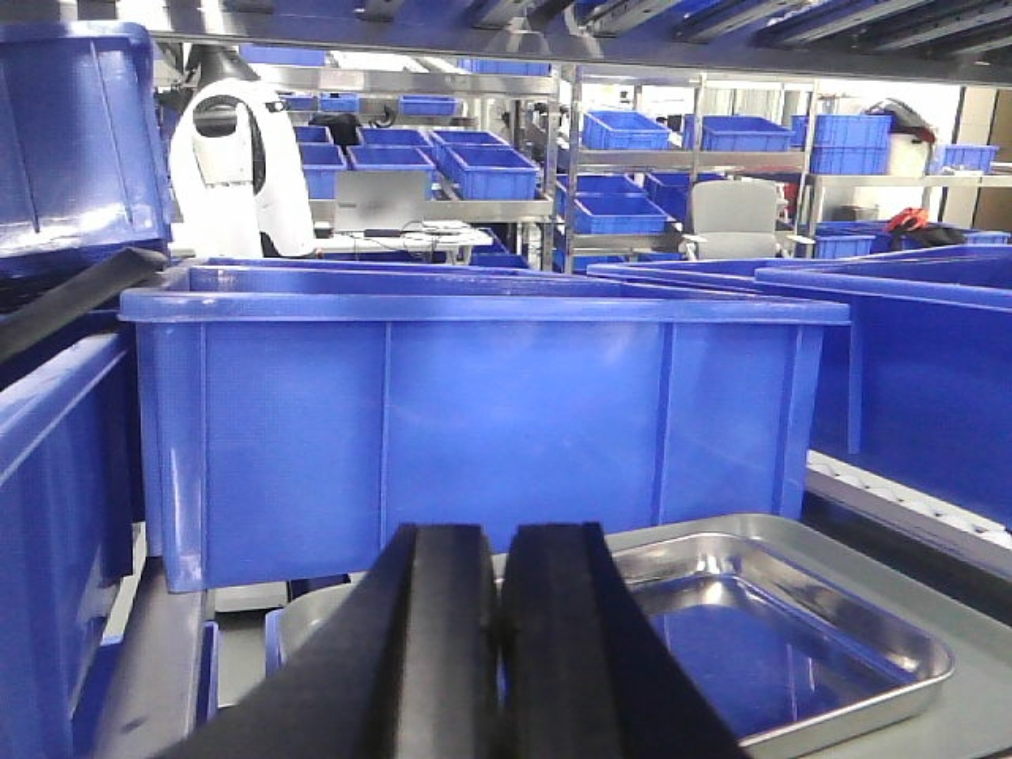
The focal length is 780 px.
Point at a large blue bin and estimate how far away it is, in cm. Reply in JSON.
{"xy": [476, 427], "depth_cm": 50.2}
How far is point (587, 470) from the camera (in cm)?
53.4
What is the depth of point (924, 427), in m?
0.62
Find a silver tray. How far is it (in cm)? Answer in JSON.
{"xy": [792, 639], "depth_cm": 43.7}
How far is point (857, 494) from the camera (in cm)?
57.7
